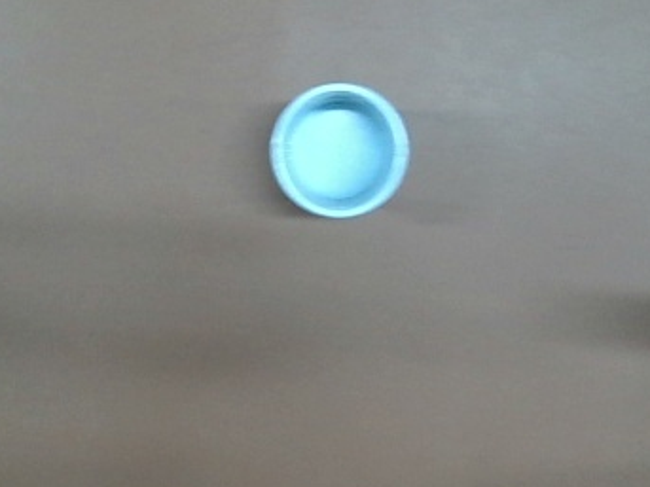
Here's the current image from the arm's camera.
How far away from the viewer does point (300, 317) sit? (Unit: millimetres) 622 mm
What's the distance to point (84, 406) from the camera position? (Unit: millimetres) 642 mm
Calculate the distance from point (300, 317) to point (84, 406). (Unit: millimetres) 211 mm
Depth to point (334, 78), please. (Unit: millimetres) 592 mm
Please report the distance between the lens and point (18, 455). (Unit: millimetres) 651 mm
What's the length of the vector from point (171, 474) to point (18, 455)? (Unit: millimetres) 143 mm
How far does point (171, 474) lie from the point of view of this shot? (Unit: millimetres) 648 mm
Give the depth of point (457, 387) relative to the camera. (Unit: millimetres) 625 mm
